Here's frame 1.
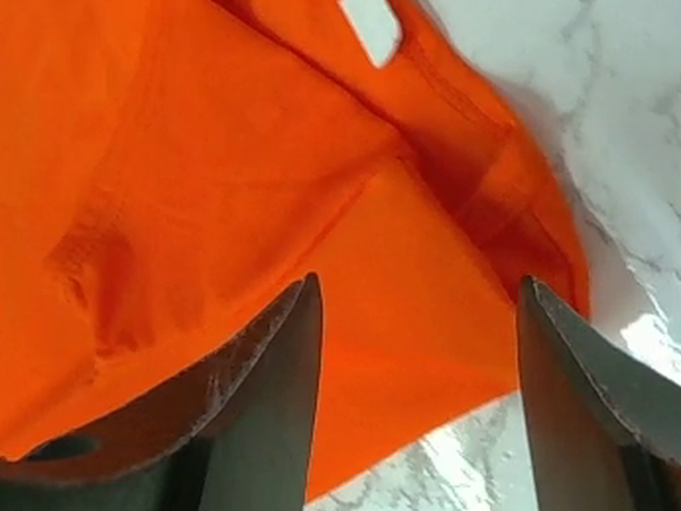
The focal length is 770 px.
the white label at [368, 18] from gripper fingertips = 11.5 cm.
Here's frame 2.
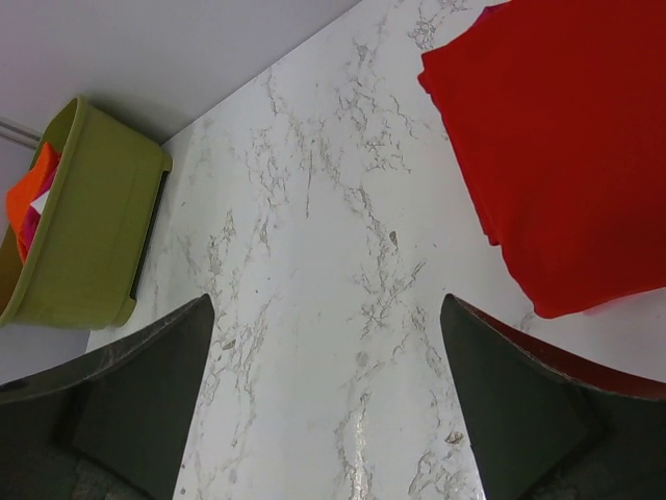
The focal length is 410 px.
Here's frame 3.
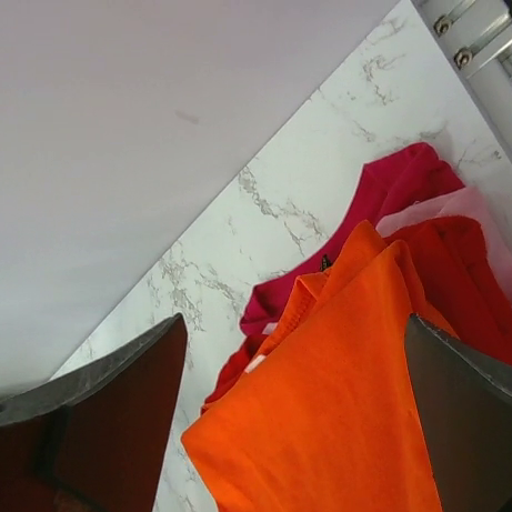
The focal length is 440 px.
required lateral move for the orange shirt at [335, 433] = Right.
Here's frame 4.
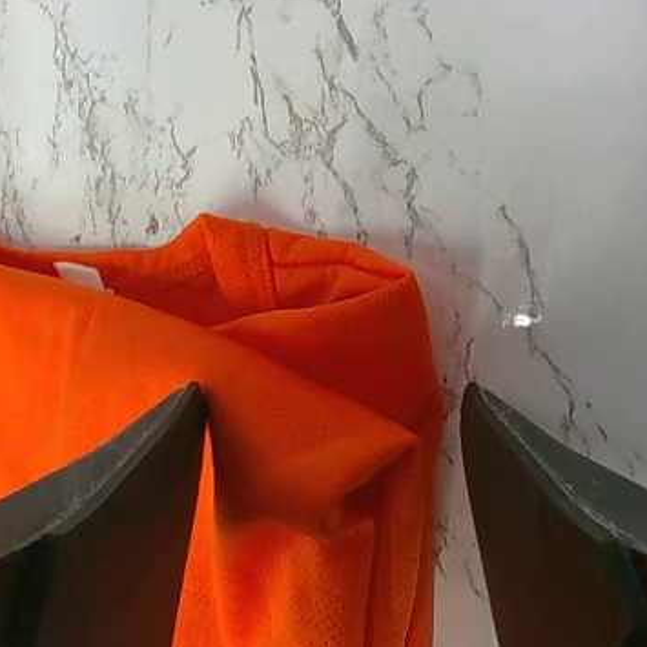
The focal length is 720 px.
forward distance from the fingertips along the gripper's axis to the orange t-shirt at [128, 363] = 2.4 cm.
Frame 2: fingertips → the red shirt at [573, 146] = 15.2 cm.
